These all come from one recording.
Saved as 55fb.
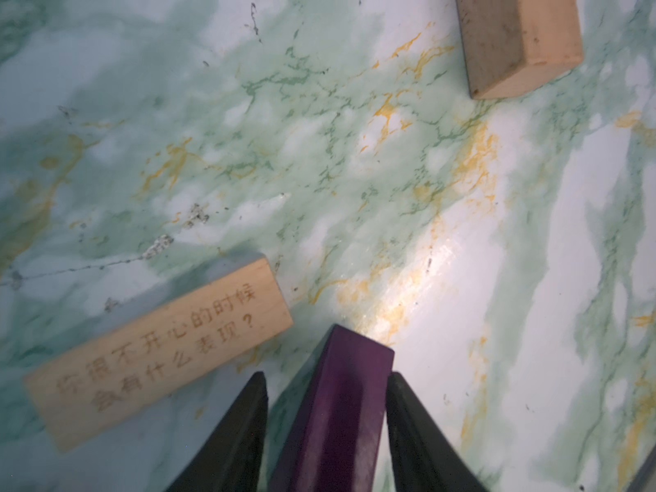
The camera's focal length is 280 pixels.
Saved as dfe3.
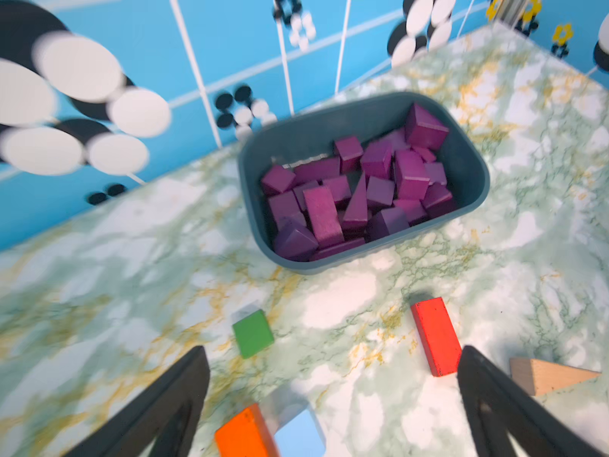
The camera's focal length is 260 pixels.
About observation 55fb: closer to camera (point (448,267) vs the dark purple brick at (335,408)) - the dark purple brick at (335,408)
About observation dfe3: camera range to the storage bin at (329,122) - 29.9 cm
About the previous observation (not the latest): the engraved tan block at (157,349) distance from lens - 8.8 cm
